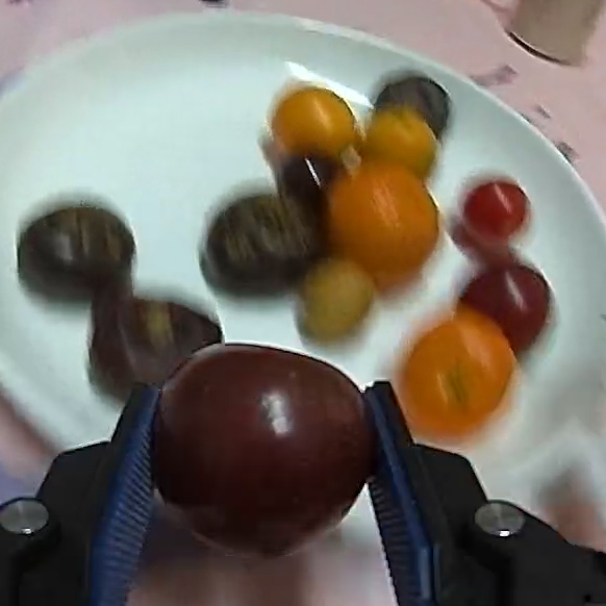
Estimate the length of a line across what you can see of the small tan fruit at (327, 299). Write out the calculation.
Real span ≈ 2.4 cm
Opposite edges: (302, 286), (367, 319)
Span in the image = √((367 − 302)² + (319 − 286)²) = 73 px
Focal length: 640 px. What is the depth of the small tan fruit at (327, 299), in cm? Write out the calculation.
Depth = focal length × real span ÷ span in the image = 640 × 2.4 ÷ 73 = 21.0 cm
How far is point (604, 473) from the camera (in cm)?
19.5
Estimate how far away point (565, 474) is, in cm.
19.5
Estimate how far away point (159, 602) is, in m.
0.153
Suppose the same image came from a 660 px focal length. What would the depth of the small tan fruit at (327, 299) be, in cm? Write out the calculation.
Depth = focal length × real span ÷ span in the image = 660 × 2.4 ÷ 73 = 21.7 cm
